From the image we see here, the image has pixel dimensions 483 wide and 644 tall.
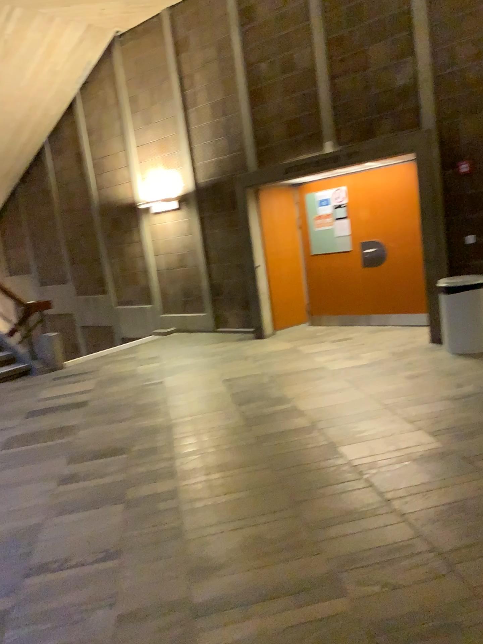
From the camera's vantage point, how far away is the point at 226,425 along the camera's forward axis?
4172mm

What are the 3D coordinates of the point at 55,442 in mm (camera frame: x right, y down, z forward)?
(-1472, 1017, 4250)

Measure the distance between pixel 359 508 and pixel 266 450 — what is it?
98cm

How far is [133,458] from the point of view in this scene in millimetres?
3756

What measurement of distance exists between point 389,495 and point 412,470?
32cm

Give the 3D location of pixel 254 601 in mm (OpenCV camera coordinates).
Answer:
(55, 1143, 2133)

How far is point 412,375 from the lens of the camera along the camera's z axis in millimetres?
4875

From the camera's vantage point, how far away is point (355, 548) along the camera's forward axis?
2.39 metres

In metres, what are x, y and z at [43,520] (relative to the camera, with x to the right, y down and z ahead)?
(-1.11, 1.16, 3.01)

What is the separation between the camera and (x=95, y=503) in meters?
3.15

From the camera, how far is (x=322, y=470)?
3.20 meters

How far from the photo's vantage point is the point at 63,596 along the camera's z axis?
2.31 metres

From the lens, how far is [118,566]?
2.49 metres

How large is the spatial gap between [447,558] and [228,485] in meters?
1.31

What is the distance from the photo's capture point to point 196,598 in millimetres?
2195

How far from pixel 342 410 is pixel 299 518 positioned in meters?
1.60
